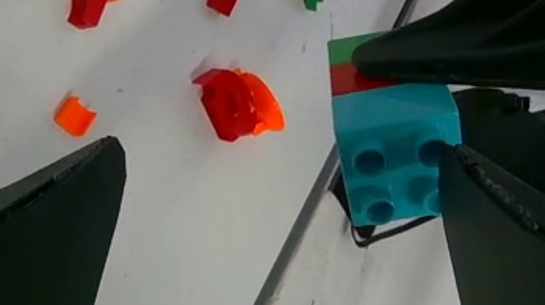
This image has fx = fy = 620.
I'm curious how wide the teal brick located at 390,152 is.
=> 29 millimetres
